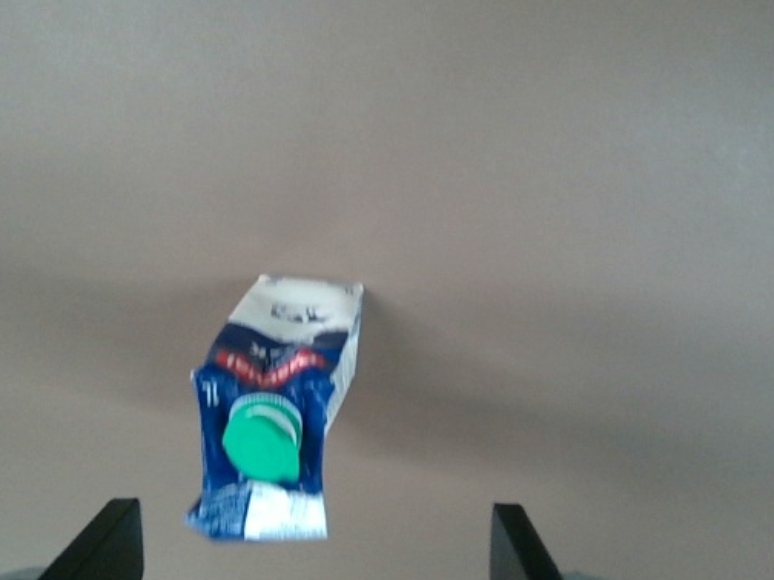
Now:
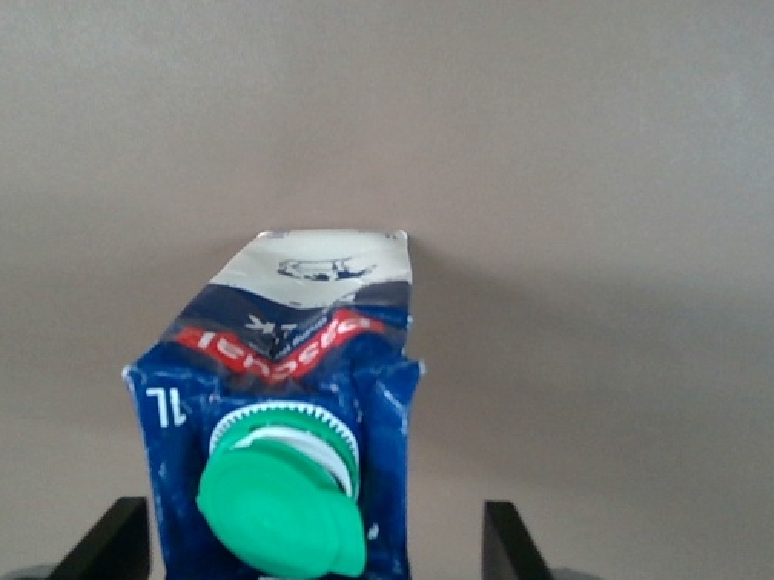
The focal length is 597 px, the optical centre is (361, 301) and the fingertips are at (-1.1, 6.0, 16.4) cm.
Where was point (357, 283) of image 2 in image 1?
[318, 327]
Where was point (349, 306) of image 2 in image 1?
[308, 347]
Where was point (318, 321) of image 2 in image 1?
[290, 353]
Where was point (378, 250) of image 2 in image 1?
[337, 302]
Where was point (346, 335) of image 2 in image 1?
[302, 366]
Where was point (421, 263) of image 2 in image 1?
[371, 307]
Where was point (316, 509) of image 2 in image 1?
[278, 449]
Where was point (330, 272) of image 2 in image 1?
[304, 316]
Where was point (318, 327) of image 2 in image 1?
[289, 357]
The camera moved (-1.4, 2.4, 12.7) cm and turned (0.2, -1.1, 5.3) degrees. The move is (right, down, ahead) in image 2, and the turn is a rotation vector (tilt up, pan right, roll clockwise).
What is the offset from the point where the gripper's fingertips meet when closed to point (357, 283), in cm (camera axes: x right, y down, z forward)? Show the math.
Match in image 1: (318, 327)
Lens distortion: small
Without the rotation = (318, 327) rotated by (-0.2, 1.1, -5.3) degrees = (332, 332)
Parallax in y = 332 − 283 = 49 px
Pixels from centre = 332 − 301 = 31 px
Depth = (focal length × move down − pixels from centre × move ahead) / parallax = (597 × 2.4 − 31 × 12.7) / 49 = (1432.8 − 393.7) / 49 = 1039.1 / 49 = 21.2 cm
Right of the camera = (x − centre x) × depth / focal length = (357 − 361) × 21.2 / 597 = -0.1 cm
Down from the camera = (y − centre y) × depth / focal length = (283 − 301) × 21.2 / 597 = -0.6 cm
From the fingertips = (right, down, depth) − fingertips = (-0.1, -0.6, 21.2) − (-1.1, 6.0, 16.4) = (1.0, -6.6, 4.8) cm
Between the fingers? no
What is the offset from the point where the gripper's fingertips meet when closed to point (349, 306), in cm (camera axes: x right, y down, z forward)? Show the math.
Match in image 1: (308, 347)
Lens distortion: small
Without the rotation = (308, 347) rotated by (-0.2, 1.1, -5.3) degrees = (324, 353)
Parallax in y = 353 − 306 = 47 px
Pixels from centre = 353 − 301 = 52 px
Depth = (focal length × move down − pixels from centre × move ahead) / parallax = (597 × 2.4 − 52 × 12.7) / 47 = (1432.8 − 660.4) / 47 = 772.4 / 47 = 16.4 cm
Right of the camera = (x − centre x) × depth / focal length = (349 − 361) × 16.4 / 597 = -0.3 cm
Down from the camera = (y − centre y) × depth / focal length = (306 − 301) × 16.4 / 597 = 0.1 cm
From the fingertips = (right, down, depth) − fingertips = (-0.3, 0.1, 16.4) − (-1.1, 6.0, 16.4) = (0.8, -5.9, 0.0) cm
Between the fingers? no
